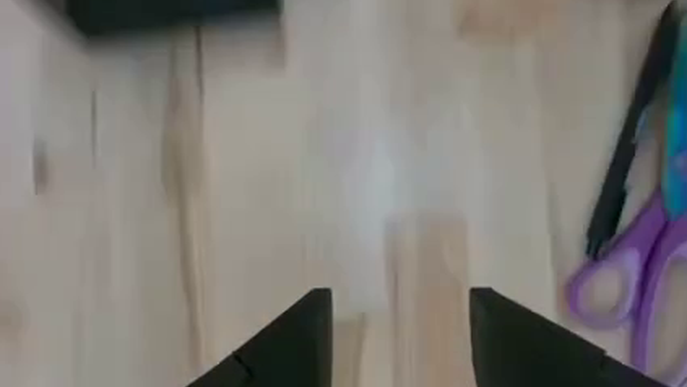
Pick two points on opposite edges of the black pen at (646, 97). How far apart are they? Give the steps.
Physical size: about 14.3 cm
Edges: (592, 257), (678, 4)
Size in the image = sqrt((678 - 592)^2 + (257 - 4)^2) = 267 px
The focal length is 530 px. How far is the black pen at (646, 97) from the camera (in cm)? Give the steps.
Distance from the camera = focal length * physical size / size in the image = 530 * 14.3 / 267 = 28.4 cm
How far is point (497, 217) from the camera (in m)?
0.27
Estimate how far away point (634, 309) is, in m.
0.27
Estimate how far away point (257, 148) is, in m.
0.27
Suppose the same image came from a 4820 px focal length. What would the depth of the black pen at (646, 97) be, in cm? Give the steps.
Distance from the camera = focal length * physical size / size in the image = 4820 * 14.3 / 267 = 258.1 cm
